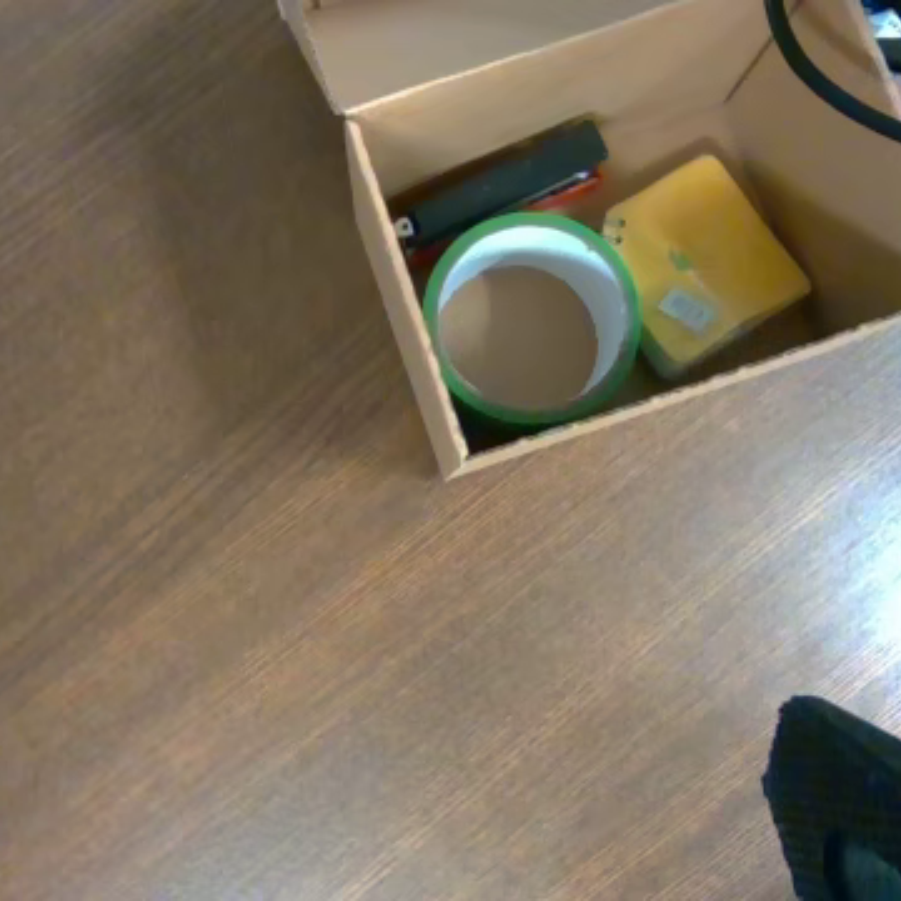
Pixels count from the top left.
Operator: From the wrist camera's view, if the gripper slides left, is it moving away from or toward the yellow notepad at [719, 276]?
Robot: away from
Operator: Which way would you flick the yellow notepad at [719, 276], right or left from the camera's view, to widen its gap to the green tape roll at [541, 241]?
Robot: right
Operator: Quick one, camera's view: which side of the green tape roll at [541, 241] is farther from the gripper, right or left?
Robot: right
